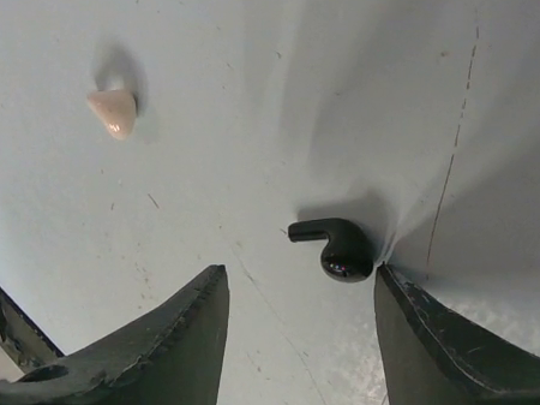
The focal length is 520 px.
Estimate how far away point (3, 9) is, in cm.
22.6
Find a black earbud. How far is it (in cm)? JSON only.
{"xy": [347, 254], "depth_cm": 14.7}
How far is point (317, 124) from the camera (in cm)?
14.2
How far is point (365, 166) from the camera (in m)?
0.138
